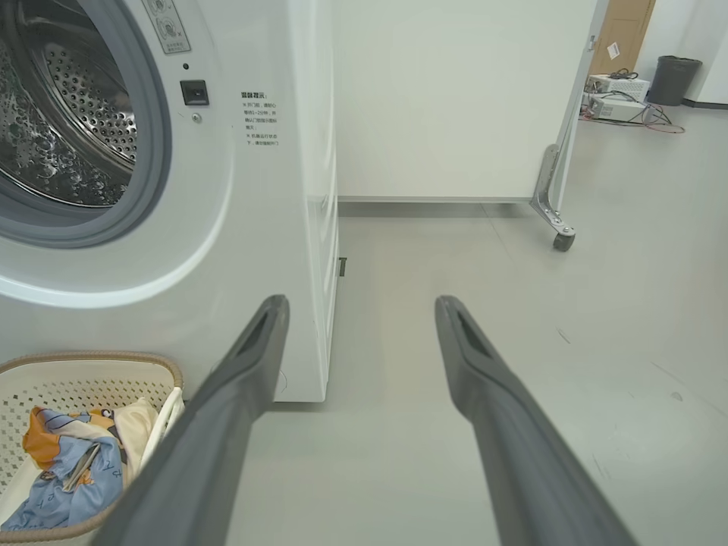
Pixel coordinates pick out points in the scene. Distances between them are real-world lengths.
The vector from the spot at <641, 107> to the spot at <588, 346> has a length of 83.6 inches.
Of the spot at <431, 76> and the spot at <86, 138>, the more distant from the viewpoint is the spot at <431, 76>.
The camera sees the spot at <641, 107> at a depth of 85.0 inches.
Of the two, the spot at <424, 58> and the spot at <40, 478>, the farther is the spot at <424, 58>.
